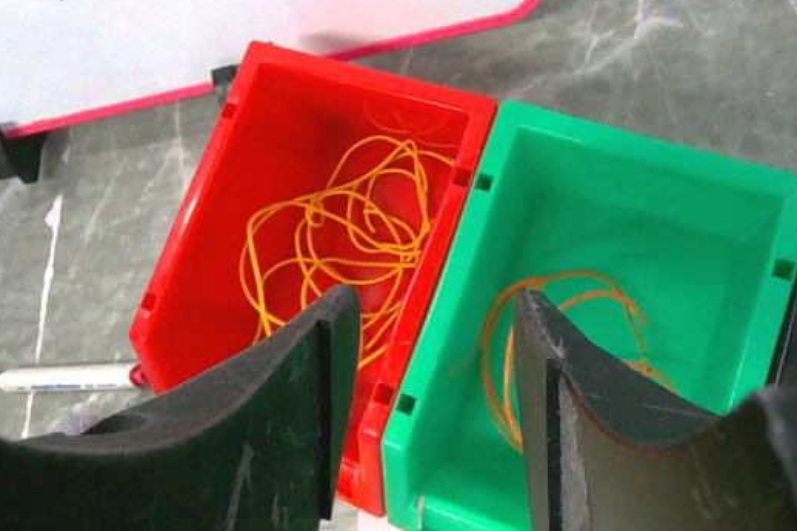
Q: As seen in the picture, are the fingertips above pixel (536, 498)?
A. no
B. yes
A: B
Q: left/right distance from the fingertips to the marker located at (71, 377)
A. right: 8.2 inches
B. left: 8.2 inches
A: B
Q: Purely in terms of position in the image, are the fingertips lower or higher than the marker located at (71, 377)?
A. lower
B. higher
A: B
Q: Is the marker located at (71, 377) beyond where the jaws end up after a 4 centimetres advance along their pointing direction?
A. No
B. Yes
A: B
